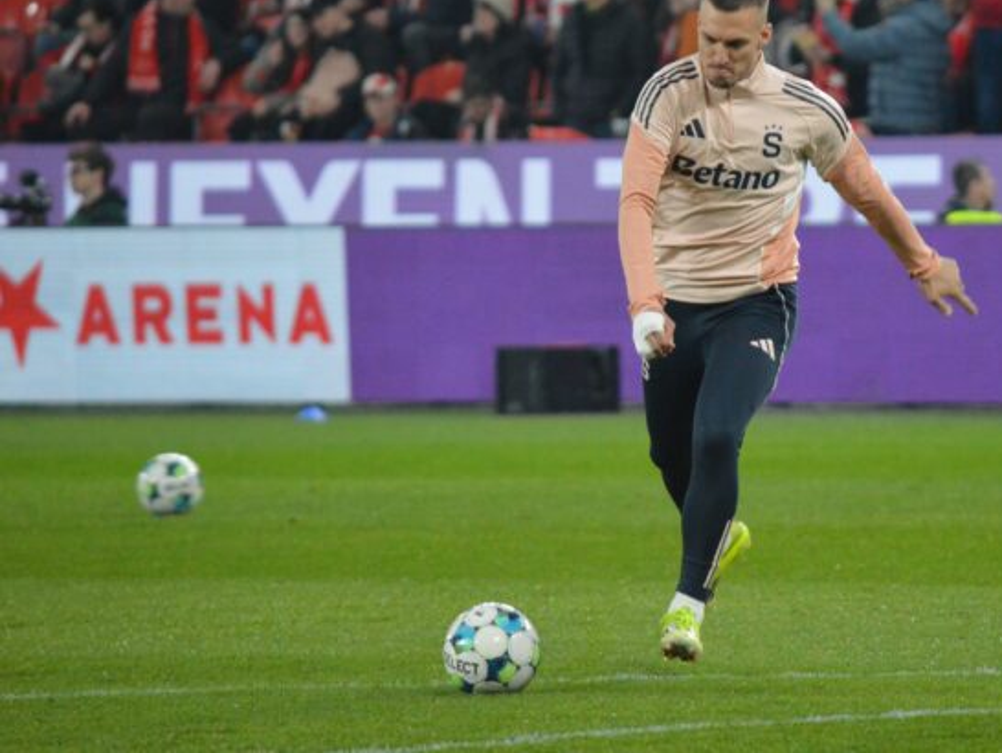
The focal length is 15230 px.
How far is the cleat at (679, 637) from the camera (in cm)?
3645.0
